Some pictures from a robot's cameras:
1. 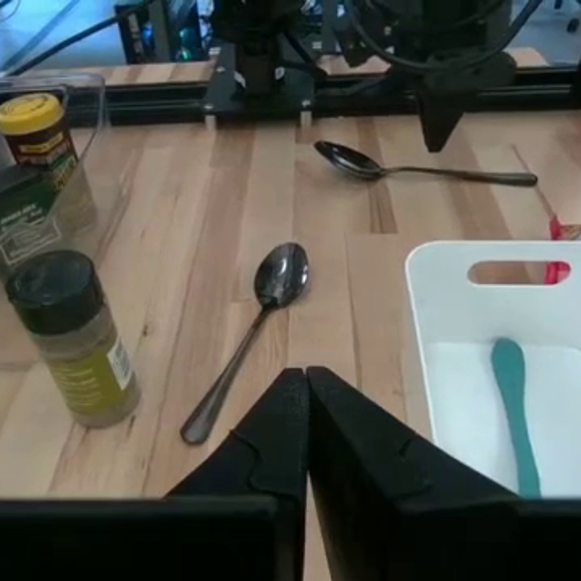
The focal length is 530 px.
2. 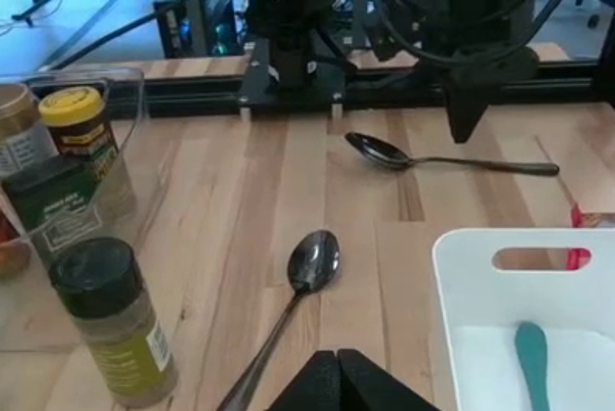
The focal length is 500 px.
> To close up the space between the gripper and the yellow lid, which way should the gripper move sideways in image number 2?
Left.
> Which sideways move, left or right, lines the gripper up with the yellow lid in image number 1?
Left.
